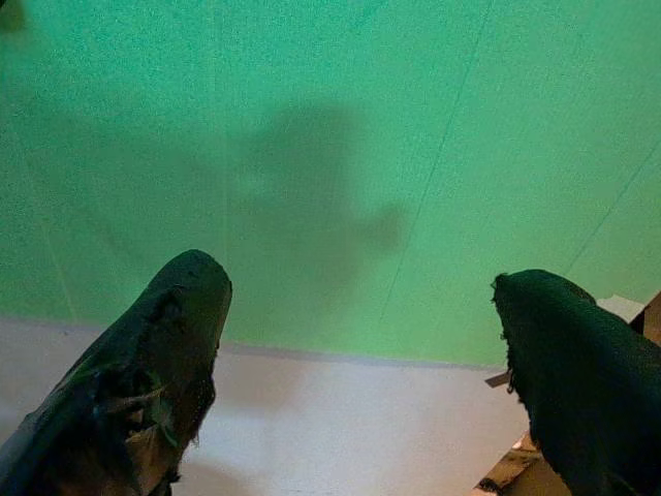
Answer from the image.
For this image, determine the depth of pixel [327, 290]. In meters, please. 0.312
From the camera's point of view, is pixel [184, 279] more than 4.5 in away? nope
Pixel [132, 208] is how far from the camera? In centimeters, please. 26.6
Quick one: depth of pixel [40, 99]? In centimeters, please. 22.3
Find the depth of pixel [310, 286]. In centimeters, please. 31.0
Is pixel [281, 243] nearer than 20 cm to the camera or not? nope
